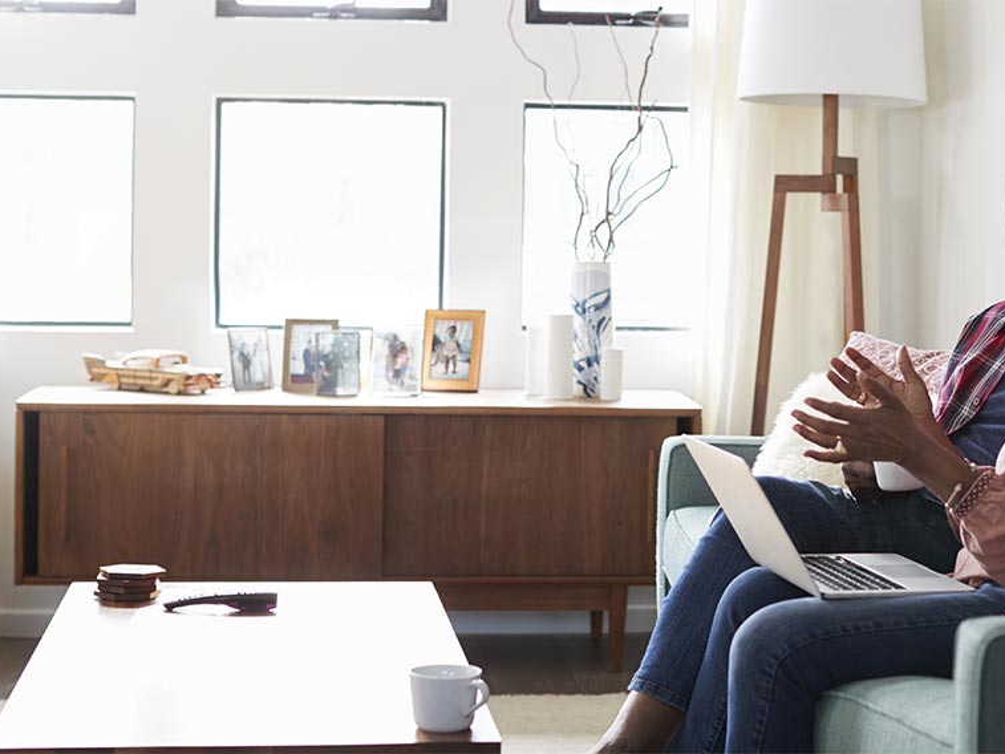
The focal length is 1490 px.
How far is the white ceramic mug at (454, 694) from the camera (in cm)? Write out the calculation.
Endpoints: (410, 697), (489, 697)
True size ≈ 9.2 cm
Size in the image = 489 - 410 = 79 px
Depth = focal length × true size / size in the image = 1490 × 9.2 / 79 = 173.5 cm
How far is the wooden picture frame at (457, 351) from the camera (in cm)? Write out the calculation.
Endpoints: (453, 309), (453, 392)
True size ≈ 21.4 cm
Size in the image = 392 - 309 = 83 px
Depth = focal length × true size / size in the image = 1490 × 21.4 / 83 = 384.2 cm
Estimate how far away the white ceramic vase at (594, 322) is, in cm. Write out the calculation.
Endpoints: (590, 260), (595, 399)
True size ≈ 34.9 cm
Size in the image = √((595 - 590)² + (399 - 260)²) = 139 px
Depth = focal length × true size / size in the image = 1490 × 34.9 / 139 = 374.1 cm
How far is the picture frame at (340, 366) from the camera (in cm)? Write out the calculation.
Endpoints: (338, 328), (337, 397)
True size ≈ 17.0 cm
Size in the image = √((338 - 337)² + (397 - 328)²) = 69 px
Depth = focal length × true size / size in the image = 1490 × 17.0 / 69 = 367.1 cm
